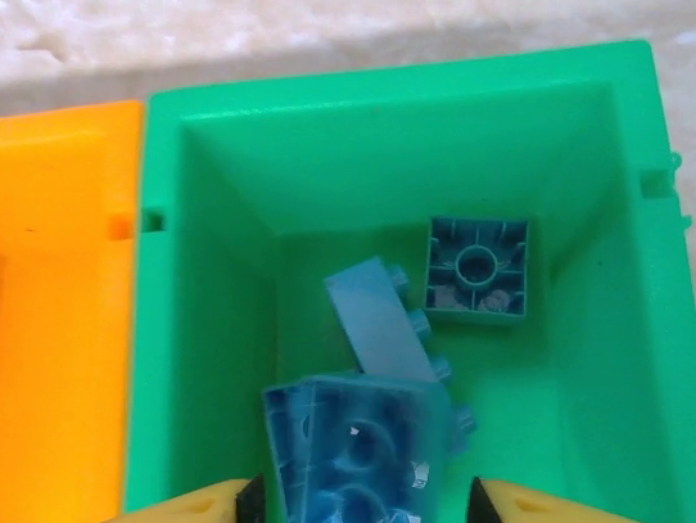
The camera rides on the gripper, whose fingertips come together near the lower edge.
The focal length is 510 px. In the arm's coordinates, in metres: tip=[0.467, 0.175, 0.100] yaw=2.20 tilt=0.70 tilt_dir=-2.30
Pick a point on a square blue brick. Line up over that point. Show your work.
Square blue brick: at (478, 270)
Going straight down, the gripper lands at: (393, 480)
Offset right in the image ≈ 0.026 m
Offset up in the image ≈ 0.065 m
Image right, in the arm's axes = (cos(yaw), sin(yaw)) = (cos(2.20), sin(2.20)) = (-0.589, 0.808)
Image up, in the arm's axes = (-sin(yaw), cos(yaw)) = (-0.808, -0.589)
Move = offset right × image right + offset up × image up = 0.026 × (-0.589, 0.808) + 0.065 × (-0.808, -0.589) = (-0.068, -0.017) m
New position = tip + move = (0.467, 0.175) + (-0.068, -0.017) = (0.399, 0.158) m
Distance to move = √((-0.068)² + (-0.017)²) = 0.070 m
Lined up before the move (within 0.02 m)? 0.070 ≥ 0.02, so no
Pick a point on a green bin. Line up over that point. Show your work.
Green bin: at (209, 323)
Going straight down, the gripper lands at: (393, 480)
Offset right in the image ≈ -0.044 m
Offset up in the image ≈ 0.041 m
Image right, in the arm's axes = (cos(yaw), sin(yaw)) = (cos(2.20), sin(2.20)) = (-0.589, 0.808)
Image up, in the arm's axes = (-sin(yaw), cos(yaw)) = (-0.808, -0.589)
Move = offset right × image right + offset up × image up = -0.044 × (-0.589, 0.808) + 0.041 × (-0.808, -0.589) = (-0.007, -0.060) m
New position = tip + move = (0.467, 0.175) + (-0.007, -0.060) = (0.460, 0.115) m
Distance to move = √((-0.007)² + (-0.060)²) = 0.060 m
Lined up before the move (within 0.02 m)? 0.060 ≥ 0.02, so no
